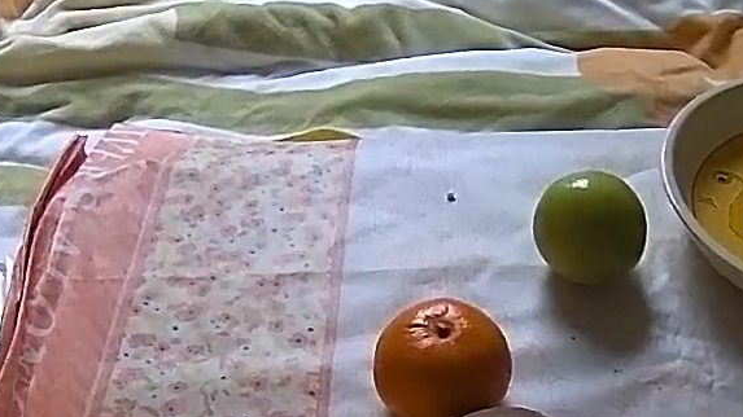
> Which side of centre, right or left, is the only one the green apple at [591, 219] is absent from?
left
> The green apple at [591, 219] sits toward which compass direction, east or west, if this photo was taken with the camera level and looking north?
east
